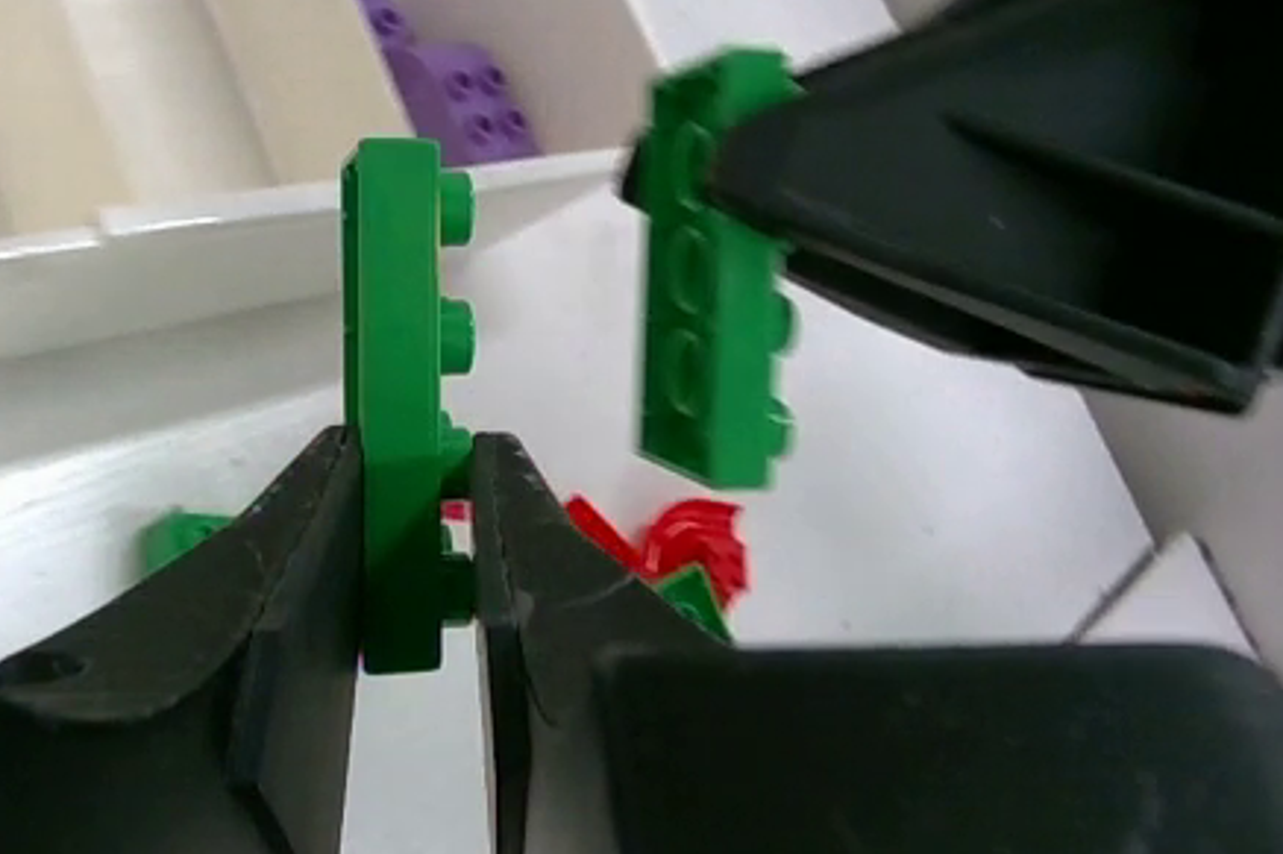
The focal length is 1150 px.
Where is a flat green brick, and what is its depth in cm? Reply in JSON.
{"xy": [403, 403], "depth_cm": 13.7}
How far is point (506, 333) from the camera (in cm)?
40.6
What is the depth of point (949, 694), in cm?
3.3
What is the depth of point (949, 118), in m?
0.163
